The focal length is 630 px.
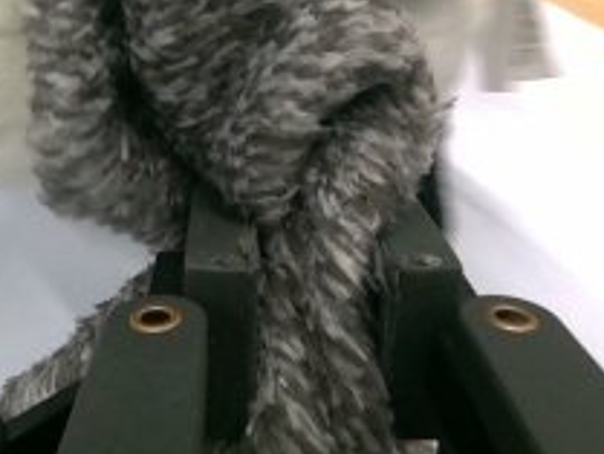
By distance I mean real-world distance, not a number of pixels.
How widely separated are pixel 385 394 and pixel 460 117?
237 mm

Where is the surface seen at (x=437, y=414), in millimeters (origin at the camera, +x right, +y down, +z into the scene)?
(16, 23, 80)

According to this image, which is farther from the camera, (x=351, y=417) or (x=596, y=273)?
(x=596, y=273)

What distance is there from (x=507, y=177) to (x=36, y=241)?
0.663 ft

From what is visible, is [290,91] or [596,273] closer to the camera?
[290,91]

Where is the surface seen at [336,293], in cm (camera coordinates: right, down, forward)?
(0.4, 0.8, 8.2)

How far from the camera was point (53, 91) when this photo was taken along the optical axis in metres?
0.087

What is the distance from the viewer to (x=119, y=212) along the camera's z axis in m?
0.102

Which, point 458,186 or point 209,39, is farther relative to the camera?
point 458,186

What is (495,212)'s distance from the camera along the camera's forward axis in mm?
268

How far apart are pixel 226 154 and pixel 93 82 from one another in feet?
0.073

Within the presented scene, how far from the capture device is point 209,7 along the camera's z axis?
0.078m

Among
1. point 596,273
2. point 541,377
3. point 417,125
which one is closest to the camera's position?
point 541,377

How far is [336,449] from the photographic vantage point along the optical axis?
0.080 m

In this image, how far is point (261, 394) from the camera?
0.081m

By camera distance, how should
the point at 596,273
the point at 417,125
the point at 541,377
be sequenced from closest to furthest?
1. the point at 541,377
2. the point at 417,125
3. the point at 596,273

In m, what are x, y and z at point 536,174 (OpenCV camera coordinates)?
(0.100, -0.023, 0.279)

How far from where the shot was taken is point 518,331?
0.239 ft

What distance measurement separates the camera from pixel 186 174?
0.330ft

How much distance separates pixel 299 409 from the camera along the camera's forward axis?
80mm

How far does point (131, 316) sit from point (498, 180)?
23.3 cm

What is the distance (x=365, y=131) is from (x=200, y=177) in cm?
2.7
